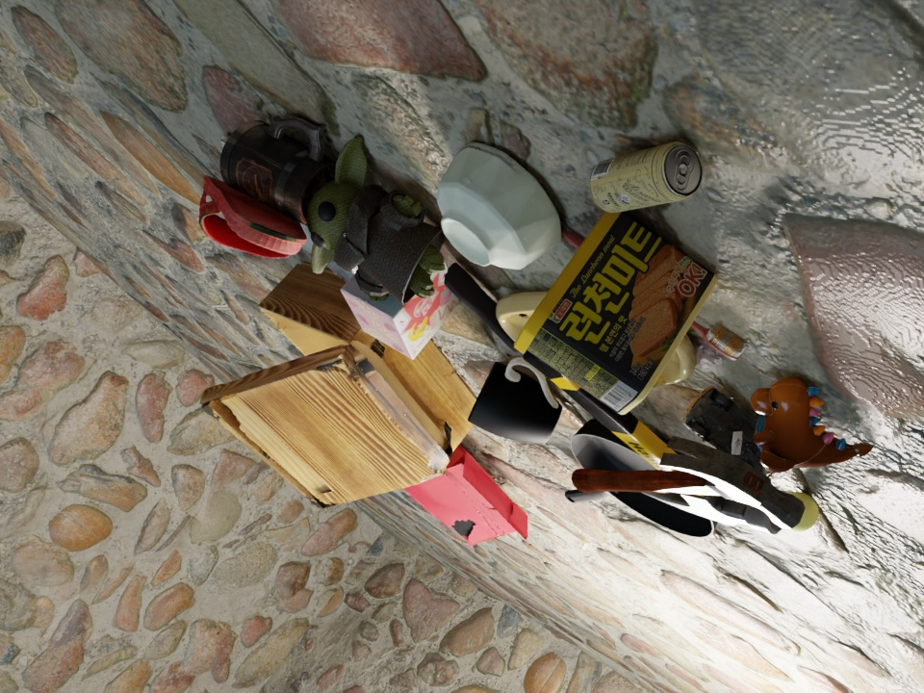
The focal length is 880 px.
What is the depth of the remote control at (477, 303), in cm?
96.1
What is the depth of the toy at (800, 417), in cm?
74.4
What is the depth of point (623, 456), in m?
0.830
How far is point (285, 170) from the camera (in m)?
0.887
